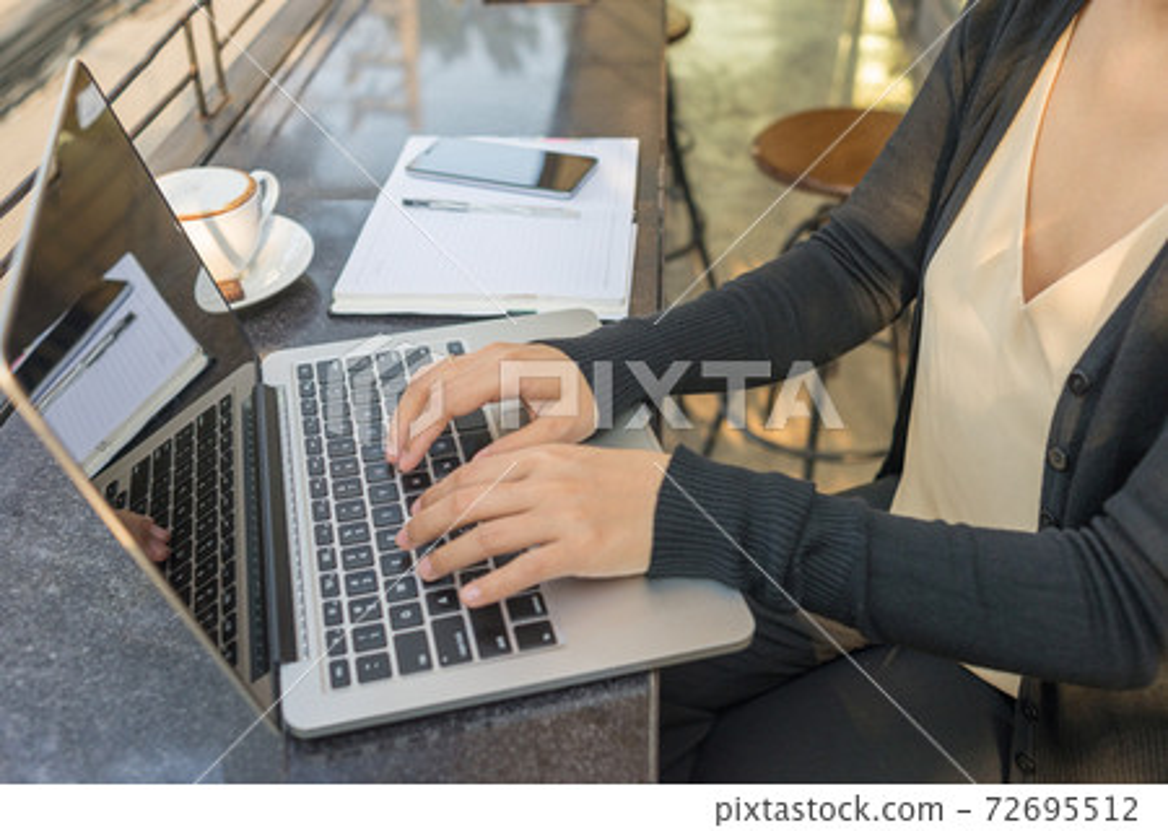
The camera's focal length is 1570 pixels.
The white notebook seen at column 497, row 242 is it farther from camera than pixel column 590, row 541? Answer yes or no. yes
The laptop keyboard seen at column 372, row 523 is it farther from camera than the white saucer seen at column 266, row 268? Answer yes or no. no
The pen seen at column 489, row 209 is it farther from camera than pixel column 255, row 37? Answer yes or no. no
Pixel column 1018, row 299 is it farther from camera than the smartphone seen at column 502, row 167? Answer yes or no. no
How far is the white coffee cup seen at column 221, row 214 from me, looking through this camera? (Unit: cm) Estimated at 112.0 cm.
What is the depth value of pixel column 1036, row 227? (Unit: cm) Maybe 104.6 cm.
